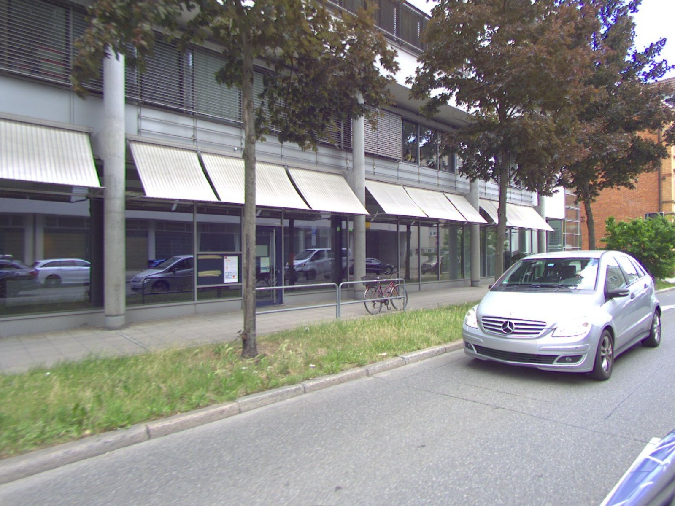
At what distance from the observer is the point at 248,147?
6009 millimetres

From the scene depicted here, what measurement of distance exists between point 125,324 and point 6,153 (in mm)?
3919

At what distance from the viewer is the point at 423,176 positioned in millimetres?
17150

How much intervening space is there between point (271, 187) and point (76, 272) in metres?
7.01

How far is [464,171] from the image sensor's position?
1421 cm

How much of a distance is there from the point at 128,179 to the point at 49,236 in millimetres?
4349

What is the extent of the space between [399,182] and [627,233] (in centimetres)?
1399

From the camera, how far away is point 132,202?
10.6 m

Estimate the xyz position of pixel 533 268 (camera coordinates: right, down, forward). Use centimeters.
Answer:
(342, 26, 746)

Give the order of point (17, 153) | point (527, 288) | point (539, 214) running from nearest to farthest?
1. point (527, 288)
2. point (17, 153)
3. point (539, 214)

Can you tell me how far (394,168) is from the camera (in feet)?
52.1

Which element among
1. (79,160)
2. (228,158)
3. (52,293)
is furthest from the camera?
(52,293)

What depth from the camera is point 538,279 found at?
7.54 m

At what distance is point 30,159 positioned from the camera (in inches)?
288

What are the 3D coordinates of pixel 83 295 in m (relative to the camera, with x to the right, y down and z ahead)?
(-7.95, 1.27, 12.83)

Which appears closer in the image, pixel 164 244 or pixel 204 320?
pixel 204 320

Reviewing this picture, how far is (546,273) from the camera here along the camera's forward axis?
25.8 ft

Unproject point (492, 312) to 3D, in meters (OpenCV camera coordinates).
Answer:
(2.13, 0.79, 5.88)

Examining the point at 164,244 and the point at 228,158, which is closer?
the point at 228,158

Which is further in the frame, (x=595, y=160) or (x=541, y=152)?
(x=595, y=160)

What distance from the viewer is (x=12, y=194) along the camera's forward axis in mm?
8937

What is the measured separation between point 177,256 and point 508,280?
1192cm

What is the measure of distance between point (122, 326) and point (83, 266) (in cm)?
567
